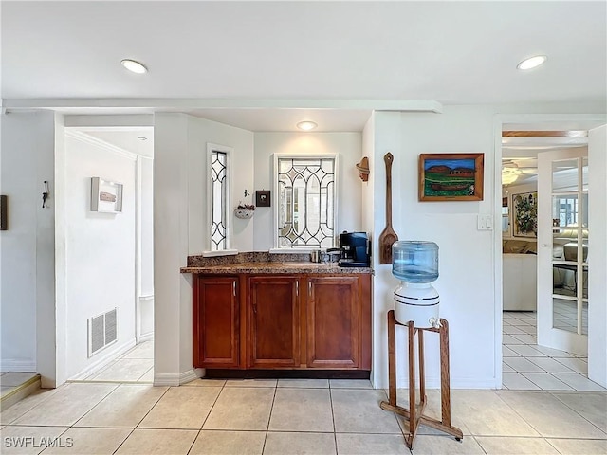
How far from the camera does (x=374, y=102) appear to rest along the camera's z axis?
2314 mm

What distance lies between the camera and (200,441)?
1.76 m

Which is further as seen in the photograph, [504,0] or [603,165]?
[603,165]

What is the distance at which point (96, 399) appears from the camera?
221cm

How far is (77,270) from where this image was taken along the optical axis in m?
2.59

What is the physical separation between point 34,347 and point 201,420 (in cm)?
166

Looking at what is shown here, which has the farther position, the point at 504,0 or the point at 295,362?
the point at 295,362

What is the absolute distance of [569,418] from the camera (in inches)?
78.0

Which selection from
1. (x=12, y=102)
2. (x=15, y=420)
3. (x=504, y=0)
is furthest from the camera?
(x=12, y=102)

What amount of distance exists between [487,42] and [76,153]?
320 centimetres

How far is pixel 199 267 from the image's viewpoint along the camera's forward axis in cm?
243

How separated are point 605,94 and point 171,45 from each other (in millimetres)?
3092

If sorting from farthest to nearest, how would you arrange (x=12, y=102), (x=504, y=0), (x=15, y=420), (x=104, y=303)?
(x=104, y=303) > (x=12, y=102) > (x=15, y=420) > (x=504, y=0)

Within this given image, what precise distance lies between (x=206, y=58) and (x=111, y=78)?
2.49 feet

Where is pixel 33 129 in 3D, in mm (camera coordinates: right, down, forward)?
(-2226, -810, 2387)

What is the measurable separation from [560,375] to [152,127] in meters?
4.16

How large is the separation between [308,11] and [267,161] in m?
1.68

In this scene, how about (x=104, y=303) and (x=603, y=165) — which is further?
(x=104, y=303)

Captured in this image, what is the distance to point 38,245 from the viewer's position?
2.37m

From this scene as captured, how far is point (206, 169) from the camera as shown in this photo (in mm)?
2604

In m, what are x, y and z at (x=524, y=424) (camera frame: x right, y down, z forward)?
(1.47, 1.31, 1.92)

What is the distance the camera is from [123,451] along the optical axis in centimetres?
169

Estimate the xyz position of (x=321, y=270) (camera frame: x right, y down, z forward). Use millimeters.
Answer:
(147, 361, 2420)
